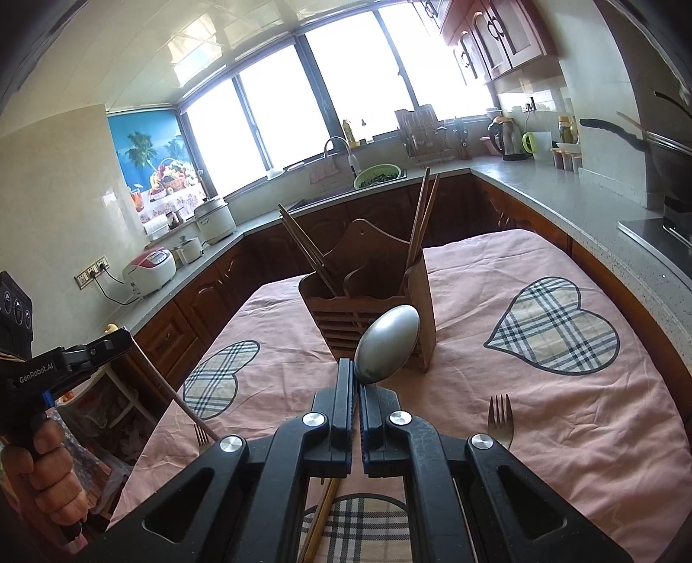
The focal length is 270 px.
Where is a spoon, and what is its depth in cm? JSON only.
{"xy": [388, 343], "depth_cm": 10.1}
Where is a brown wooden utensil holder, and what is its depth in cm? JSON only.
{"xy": [342, 319], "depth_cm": 33.4}
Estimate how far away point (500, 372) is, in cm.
27.5
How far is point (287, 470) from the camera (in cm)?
5.6
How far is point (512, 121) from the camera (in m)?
1.041
